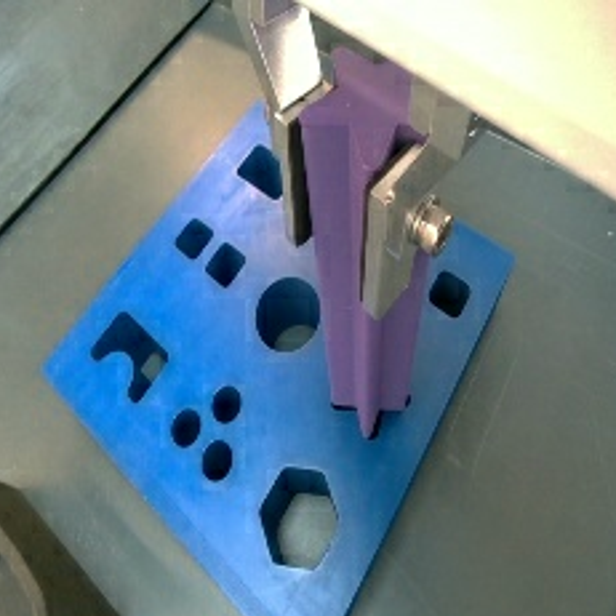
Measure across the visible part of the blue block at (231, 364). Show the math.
Actual size ≈ 22.7 cm
Edges: (104, 291), (414, 470)
Size in pixels = √((414 - 104)² + (470 - 291)²) = 358 px
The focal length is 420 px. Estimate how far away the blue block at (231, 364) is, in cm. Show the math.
Depth = focal length · actual size / size in pixels = 420 · 22.7 / 358 = 26.6 cm
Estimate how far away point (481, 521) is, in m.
0.26
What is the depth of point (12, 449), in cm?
30.9
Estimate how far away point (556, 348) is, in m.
0.30
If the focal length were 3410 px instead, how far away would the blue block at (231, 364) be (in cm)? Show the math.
Depth = focal length · actual size / size in pixels = 3410 · 22.7 / 358 = 216.2 cm
